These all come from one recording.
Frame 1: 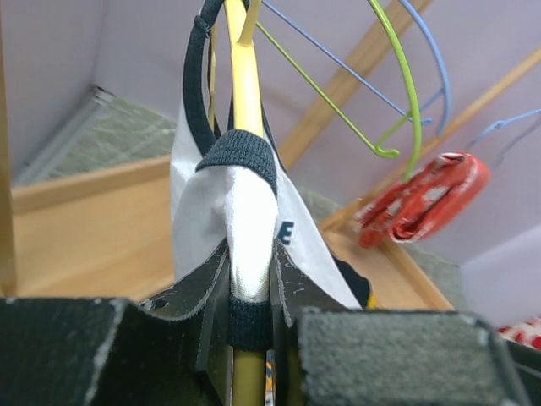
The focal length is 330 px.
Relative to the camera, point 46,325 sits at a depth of 0.033 m.
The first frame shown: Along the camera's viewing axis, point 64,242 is 0.513 m out.
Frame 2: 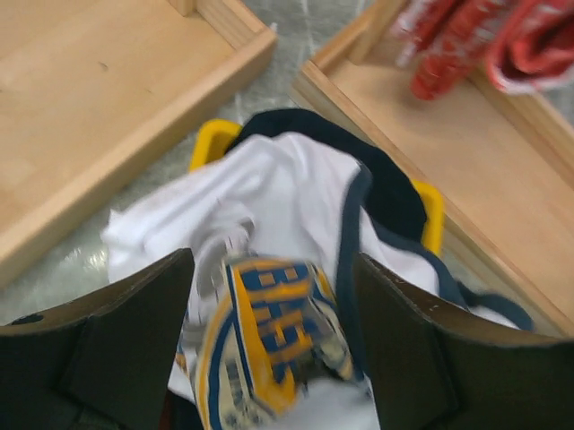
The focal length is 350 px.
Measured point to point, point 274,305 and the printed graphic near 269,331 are 0.014 m apart.
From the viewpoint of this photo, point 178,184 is 0.227 m away.
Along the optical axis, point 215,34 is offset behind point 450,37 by 0.102 m.
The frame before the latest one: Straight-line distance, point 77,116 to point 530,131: 0.992 m.
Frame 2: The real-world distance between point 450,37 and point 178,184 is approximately 0.244 m.
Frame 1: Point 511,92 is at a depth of 0.678 m.
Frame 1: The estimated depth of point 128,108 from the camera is 0.752 m.
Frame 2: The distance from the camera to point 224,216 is 0.227 m.
